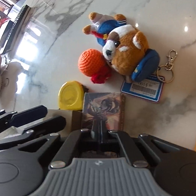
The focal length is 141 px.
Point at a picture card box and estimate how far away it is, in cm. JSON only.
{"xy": [104, 106], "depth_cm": 19.1}
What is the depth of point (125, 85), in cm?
20.7
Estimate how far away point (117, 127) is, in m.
0.176
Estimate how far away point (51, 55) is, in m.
0.303
